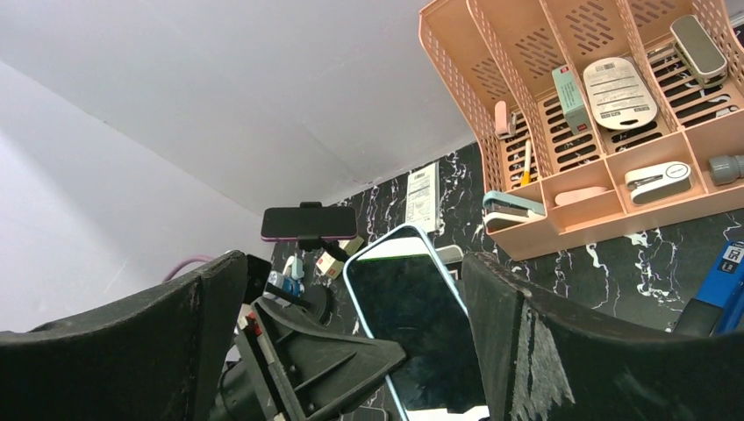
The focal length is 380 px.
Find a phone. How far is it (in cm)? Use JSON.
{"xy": [290, 223], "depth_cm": 59.1}
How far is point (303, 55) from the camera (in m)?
0.694
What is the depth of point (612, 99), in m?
0.566
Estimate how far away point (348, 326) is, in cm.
74.3
